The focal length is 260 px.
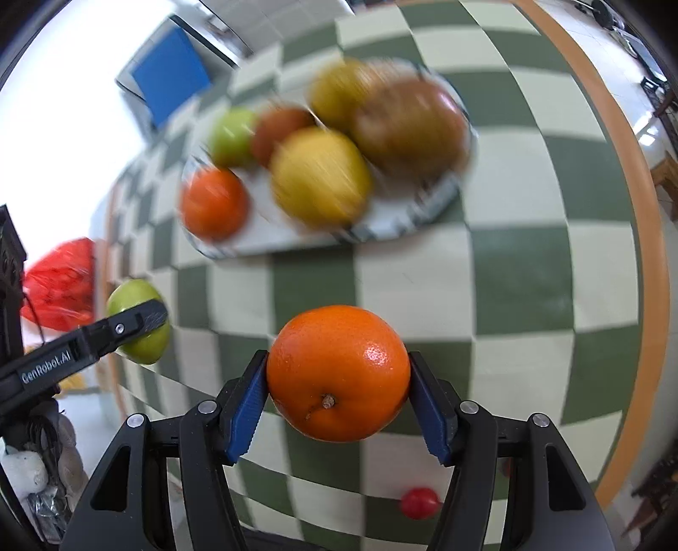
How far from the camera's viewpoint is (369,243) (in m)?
0.174

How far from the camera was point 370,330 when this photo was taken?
0.313ft

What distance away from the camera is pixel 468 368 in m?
0.144

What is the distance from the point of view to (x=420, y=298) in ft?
0.522

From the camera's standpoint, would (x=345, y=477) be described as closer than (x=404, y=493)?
No

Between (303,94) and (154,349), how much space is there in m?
0.233

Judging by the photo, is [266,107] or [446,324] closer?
[446,324]

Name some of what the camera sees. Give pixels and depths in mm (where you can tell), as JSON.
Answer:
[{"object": "small red fruit", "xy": [419, 502], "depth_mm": 139}, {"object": "red bag", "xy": [59, 283]}]

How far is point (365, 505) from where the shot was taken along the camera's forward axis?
6.55 inches

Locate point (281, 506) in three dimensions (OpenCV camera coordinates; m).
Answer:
(-0.059, 0.233, 0.202)

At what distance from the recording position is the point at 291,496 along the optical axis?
0.197 m

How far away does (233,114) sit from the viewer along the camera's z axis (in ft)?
0.547

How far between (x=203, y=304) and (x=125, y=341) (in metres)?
0.129

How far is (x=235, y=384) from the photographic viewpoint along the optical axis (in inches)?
3.47

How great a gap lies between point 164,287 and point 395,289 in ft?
0.923

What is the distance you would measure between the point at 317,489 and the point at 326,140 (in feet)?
0.872

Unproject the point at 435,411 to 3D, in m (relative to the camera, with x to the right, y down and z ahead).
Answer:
(0.031, 0.039, 0.073)

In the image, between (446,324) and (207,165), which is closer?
(446,324)
